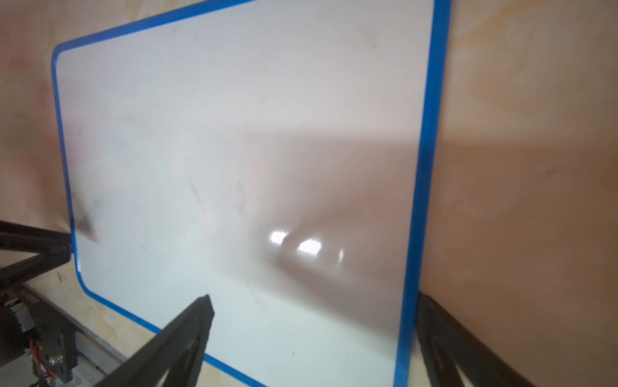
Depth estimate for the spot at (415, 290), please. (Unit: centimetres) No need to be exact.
The camera sees the spot at (415, 290) at a depth of 10 centimetres.
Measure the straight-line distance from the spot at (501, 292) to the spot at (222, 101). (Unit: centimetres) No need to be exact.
The spot at (501, 292) and the spot at (222, 101) sit about 15 centimetres from each other.
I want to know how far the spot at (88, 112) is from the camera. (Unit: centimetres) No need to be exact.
The spot at (88, 112) is at a depth of 17 centimetres.
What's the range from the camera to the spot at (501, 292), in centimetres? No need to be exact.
The spot at (501, 292) sits 8 centimetres from the camera.
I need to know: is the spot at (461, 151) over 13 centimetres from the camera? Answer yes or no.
No
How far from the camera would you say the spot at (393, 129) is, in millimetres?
Measured from the camera, the spot at (393, 129) is 91 millimetres away.
